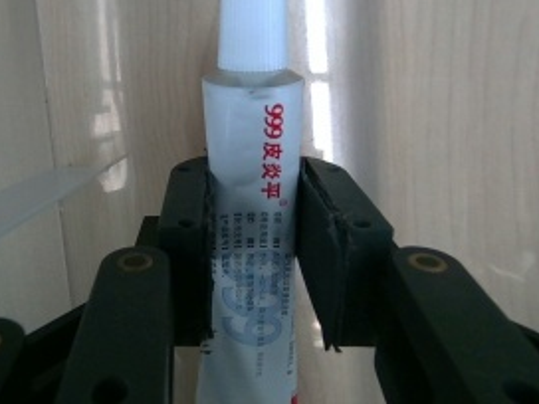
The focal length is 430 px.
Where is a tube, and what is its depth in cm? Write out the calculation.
Pixel: (250, 90)
Edge pixels: (215, 195), (294, 196)
Size in the image = √((294 − 215)² + (196 − 195)²) = 79 px
True size ≈ 1.7 cm
Distance from the camera = focal length × true size / size in the image = 430 × 1.7 / 79 = 9.3 cm
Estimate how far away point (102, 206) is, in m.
0.129
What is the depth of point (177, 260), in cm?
7.6
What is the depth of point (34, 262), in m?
0.132
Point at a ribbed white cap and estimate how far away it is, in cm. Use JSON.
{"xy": [254, 26], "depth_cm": 8.5}
